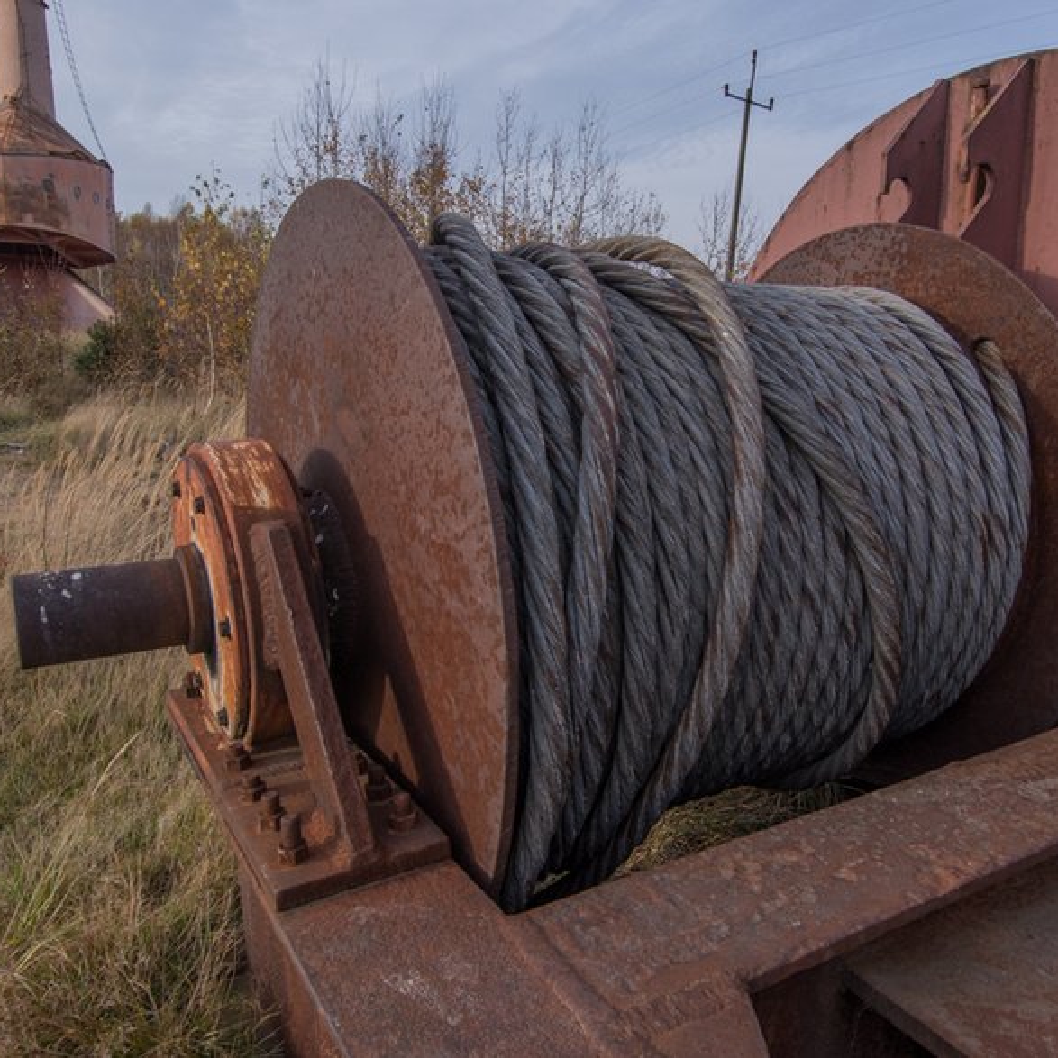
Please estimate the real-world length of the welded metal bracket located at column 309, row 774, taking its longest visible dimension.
It's about 1.5 ft long.
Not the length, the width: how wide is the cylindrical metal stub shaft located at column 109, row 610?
0.4 ft
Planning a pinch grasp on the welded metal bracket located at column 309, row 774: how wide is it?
The welded metal bracket located at column 309, row 774: about 0.6 ft.
